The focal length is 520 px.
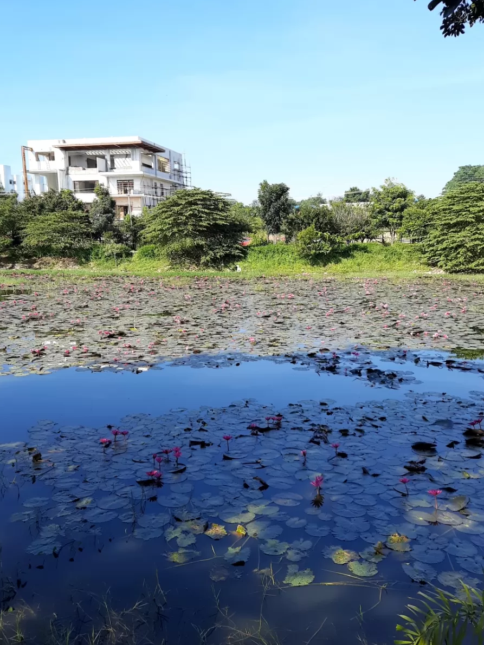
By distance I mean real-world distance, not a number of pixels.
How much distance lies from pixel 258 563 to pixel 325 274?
1937cm

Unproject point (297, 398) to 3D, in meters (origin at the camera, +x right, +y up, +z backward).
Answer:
(0.55, -0.77, -5.28)

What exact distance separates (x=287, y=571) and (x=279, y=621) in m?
0.33

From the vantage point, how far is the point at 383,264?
22.7 m

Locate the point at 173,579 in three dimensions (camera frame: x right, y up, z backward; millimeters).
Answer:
(-335, -1247, -2494)

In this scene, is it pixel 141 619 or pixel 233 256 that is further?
pixel 233 256

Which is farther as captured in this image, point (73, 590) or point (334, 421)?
point (334, 421)

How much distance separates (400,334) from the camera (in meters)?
8.48

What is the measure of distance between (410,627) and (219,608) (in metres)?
0.81

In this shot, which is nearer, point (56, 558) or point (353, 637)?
point (353, 637)

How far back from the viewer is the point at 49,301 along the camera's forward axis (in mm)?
13360

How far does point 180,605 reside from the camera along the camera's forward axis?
231 centimetres

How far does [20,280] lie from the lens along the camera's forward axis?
63.9 ft

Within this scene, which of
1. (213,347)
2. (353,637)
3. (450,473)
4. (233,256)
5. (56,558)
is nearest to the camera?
(353,637)

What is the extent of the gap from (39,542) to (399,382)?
4.19m

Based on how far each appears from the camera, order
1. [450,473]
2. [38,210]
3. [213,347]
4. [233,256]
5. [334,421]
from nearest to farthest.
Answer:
1. [450,473]
2. [334,421]
3. [213,347]
4. [233,256]
5. [38,210]

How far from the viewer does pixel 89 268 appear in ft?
82.2

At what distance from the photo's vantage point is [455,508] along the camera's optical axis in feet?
10.0

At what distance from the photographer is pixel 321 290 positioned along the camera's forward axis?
15600mm

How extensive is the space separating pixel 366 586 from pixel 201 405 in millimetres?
2850

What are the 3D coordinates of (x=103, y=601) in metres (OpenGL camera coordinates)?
(-0.63, -1.27, -2.32)

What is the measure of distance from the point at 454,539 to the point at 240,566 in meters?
1.14

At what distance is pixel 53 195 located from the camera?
30574 mm
